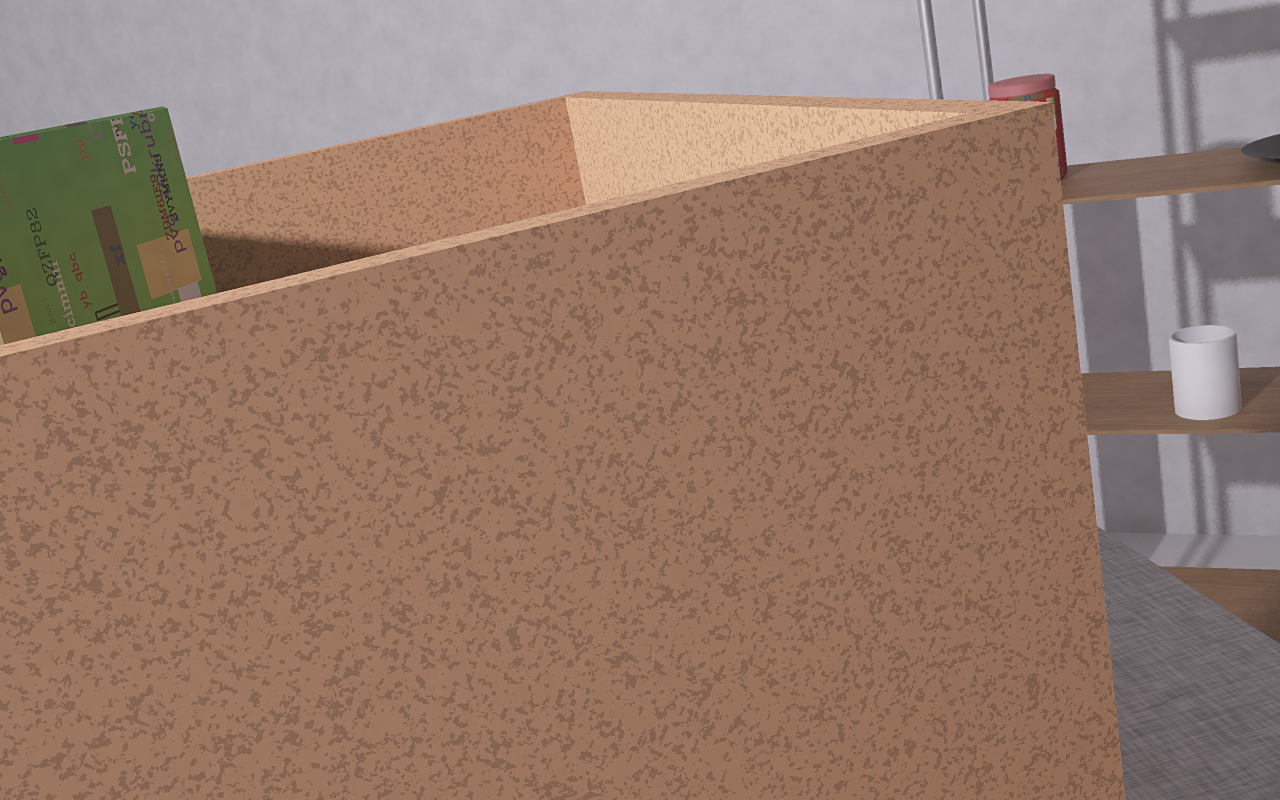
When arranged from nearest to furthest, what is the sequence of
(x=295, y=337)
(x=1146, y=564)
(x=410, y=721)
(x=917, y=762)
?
1. (x=295, y=337)
2. (x=410, y=721)
3. (x=917, y=762)
4. (x=1146, y=564)

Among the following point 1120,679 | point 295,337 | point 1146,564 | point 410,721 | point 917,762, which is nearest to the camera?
point 295,337

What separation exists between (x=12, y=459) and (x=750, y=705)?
141mm

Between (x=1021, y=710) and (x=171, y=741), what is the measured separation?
6.69 inches

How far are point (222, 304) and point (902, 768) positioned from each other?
16.4cm

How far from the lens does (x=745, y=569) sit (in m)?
0.273

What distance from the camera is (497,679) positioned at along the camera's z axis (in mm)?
261

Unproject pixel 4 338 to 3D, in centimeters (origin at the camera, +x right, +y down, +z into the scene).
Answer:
(-14.8, -1.4, 33.4)

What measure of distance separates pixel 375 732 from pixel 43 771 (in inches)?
2.14

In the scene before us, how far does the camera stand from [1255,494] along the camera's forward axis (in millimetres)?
2564

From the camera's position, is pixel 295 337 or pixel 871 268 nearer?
pixel 295 337

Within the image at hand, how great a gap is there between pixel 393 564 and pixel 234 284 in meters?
0.289

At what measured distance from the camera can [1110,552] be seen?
588 millimetres

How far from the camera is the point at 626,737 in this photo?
0.272 m

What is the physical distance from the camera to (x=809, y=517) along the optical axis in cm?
27.5

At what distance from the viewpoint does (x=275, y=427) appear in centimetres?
23.8

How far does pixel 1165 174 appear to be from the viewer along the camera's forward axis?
1.633 meters

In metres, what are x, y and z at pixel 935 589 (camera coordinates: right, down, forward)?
(0.059, 0.038, 0.289)

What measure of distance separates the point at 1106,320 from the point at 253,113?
1960mm

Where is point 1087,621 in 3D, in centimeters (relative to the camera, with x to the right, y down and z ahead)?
(9.4, 4.7, 30.3)

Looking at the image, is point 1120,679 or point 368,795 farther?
point 1120,679

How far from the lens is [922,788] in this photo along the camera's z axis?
0.298 metres

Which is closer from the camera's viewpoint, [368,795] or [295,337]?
[295,337]
